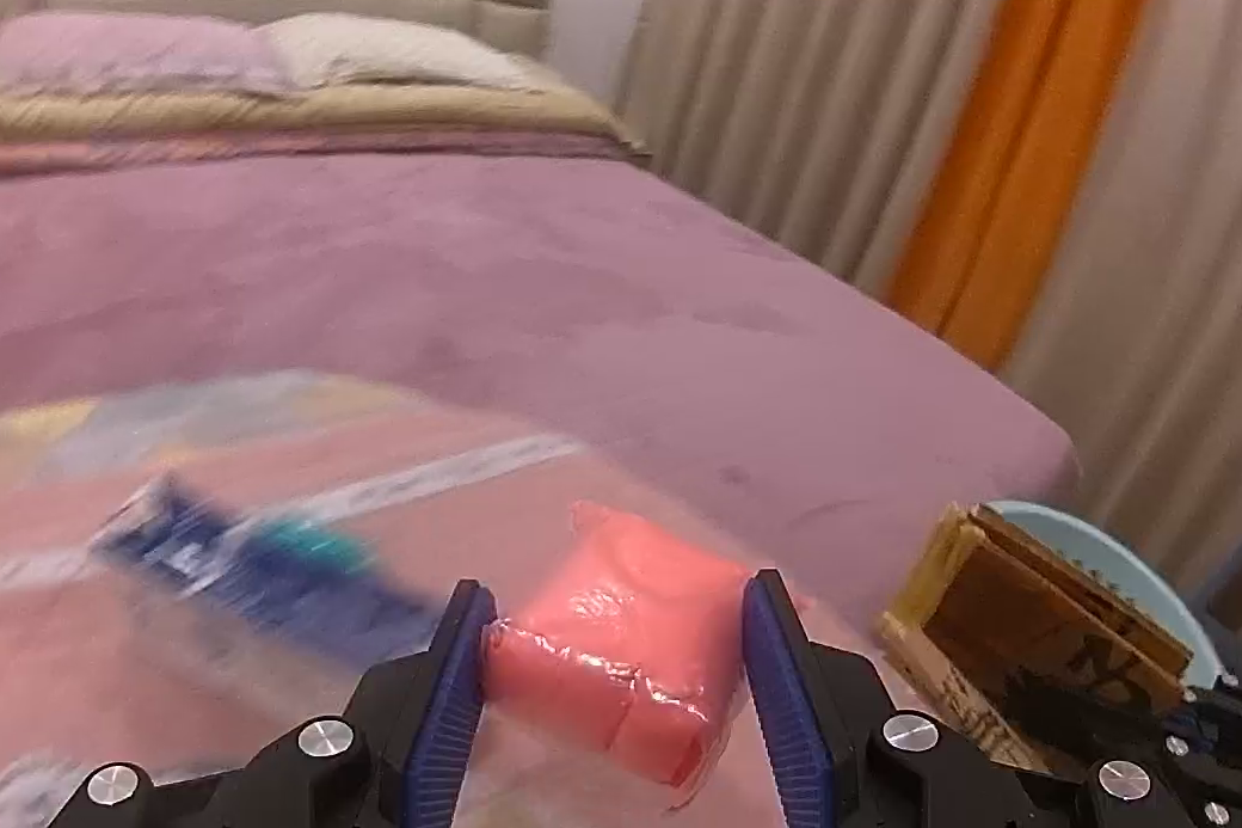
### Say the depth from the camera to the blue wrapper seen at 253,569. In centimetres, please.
Close to 19.1 cm.

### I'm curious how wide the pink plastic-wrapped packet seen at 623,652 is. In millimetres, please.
About 34 mm.

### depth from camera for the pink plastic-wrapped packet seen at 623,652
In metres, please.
It's about 0.106 m away.

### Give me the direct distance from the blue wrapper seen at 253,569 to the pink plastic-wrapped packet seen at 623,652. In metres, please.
Approximately 0.138 m.

